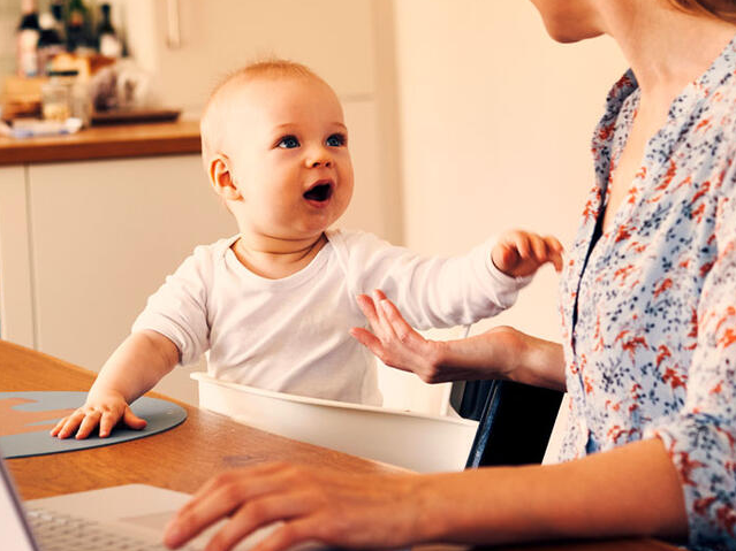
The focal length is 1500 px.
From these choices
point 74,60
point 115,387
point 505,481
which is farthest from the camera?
point 74,60

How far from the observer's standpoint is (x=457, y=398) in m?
1.60

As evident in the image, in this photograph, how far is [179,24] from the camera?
4.26 m

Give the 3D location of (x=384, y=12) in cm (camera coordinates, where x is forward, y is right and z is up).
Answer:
(450, 5, 79)

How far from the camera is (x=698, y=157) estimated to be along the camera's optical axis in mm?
1103

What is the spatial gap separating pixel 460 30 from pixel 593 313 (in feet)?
9.91

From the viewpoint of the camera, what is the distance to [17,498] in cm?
76

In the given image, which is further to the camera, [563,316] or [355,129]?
[355,129]

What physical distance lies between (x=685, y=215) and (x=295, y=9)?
3.38 metres

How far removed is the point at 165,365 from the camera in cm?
153

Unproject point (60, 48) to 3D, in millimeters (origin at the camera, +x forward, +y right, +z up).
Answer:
(4700, -979, 723)

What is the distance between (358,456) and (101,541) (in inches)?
14.1

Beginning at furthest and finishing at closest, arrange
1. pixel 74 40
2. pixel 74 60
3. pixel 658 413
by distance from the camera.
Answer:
pixel 74 40, pixel 74 60, pixel 658 413

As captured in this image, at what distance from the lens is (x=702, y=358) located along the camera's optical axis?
0.97 m

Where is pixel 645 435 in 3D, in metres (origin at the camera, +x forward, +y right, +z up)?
(1.15, 0.21, -0.12)

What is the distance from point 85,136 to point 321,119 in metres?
1.43

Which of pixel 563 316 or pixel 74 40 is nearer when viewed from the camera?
pixel 563 316

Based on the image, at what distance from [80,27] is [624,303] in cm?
392

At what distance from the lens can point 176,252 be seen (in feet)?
10.1

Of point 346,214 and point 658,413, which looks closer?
point 658,413

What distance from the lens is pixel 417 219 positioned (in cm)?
449

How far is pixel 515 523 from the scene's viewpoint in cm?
88

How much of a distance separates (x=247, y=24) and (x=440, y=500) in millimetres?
3594
